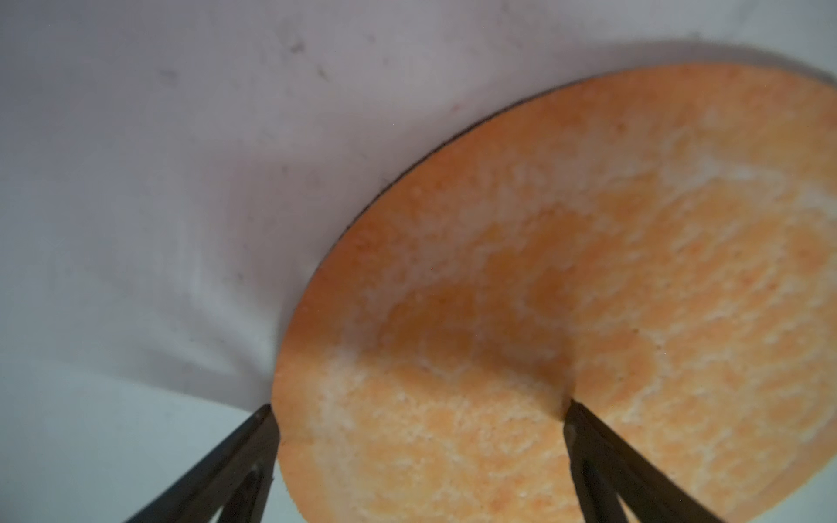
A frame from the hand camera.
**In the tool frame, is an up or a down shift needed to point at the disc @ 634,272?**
In the tool frame, pointing straight at the disc @ 634,272 requires the gripper to move up.

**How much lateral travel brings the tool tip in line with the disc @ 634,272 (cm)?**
5.9 centimetres right to line up with the disc @ 634,272.

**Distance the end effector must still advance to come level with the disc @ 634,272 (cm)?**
Around 0.7 centimetres to go.

